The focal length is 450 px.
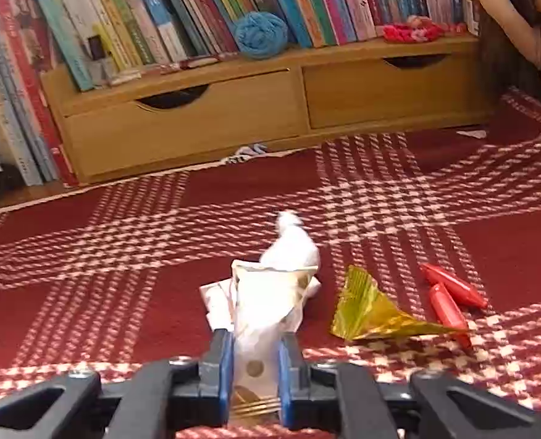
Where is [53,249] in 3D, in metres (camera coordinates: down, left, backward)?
(0.025, 0.184, -0.361)

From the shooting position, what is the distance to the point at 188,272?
304mm

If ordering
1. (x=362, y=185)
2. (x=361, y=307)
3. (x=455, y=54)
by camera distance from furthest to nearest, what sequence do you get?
(x=455, y=54) > (x=362, y=185) > (x=361, y=307)

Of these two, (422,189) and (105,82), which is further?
(105,82)

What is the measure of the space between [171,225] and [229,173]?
0.272 feet

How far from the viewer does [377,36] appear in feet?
1.45

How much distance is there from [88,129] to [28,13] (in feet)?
0.49

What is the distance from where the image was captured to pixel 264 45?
417mm

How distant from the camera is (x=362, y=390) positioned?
8.4cm

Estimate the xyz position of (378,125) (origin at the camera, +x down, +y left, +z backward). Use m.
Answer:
(-0.094, -0.107, -0.443)

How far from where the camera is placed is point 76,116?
0.44 m

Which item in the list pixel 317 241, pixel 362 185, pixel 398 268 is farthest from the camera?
pixel 362 185

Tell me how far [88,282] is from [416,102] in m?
0.34

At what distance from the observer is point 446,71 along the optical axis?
1.390ft

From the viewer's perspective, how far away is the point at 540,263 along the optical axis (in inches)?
9.84

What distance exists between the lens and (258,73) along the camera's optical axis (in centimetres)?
42.9

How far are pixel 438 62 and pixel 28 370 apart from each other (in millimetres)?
441

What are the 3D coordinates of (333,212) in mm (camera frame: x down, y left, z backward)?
(-6, -46, -335)

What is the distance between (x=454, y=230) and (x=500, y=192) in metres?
0.06

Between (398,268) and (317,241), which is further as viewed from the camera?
(317,241)

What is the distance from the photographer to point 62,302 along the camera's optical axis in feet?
0.97

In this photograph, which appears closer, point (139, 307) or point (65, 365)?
point (65, 365)

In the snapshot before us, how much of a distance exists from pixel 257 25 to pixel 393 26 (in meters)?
0.14
